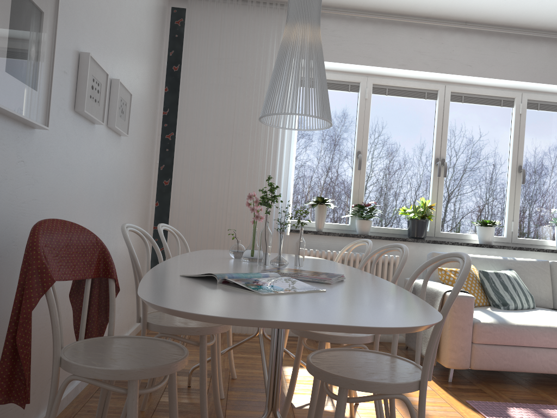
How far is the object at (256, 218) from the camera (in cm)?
239.8
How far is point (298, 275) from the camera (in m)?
1.805
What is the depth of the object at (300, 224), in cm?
231.2
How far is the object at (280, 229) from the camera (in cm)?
217.2
